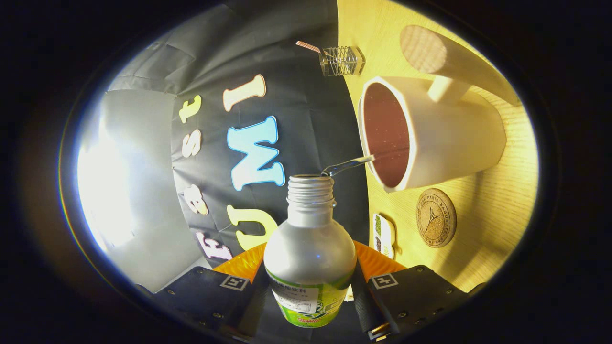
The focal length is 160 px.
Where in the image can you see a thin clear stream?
[347, 164]

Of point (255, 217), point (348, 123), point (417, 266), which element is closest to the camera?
point (417, 266)

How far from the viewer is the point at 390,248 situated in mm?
267

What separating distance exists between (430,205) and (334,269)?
153mm

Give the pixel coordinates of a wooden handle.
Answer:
(450, 58)

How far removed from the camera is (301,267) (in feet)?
0.25

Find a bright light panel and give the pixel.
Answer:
(120, 191)

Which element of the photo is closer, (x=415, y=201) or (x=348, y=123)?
(x=415, y=201)

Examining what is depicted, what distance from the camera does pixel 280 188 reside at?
67.8 centimetres

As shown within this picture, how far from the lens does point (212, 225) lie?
819 mm

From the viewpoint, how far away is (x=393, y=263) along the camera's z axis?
8.3cm

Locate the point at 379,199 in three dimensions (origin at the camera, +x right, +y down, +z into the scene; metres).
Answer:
(0.178, 0.064, 0.373)

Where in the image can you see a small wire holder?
(342, 61)

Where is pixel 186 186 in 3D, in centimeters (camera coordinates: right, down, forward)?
(-86.7, 6.4, 84.4)

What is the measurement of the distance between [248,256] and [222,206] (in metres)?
0.81

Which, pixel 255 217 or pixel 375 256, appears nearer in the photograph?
pixel 375 256

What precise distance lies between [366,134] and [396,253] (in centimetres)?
29.6

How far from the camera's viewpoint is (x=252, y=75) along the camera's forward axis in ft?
2.12

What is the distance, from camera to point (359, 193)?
2.018 feet

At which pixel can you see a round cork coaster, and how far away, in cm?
(436, 217), 13.6 cm

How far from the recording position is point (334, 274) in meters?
0.08

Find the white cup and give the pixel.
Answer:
[444,138]

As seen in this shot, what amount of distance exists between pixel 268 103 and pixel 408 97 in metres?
0.74
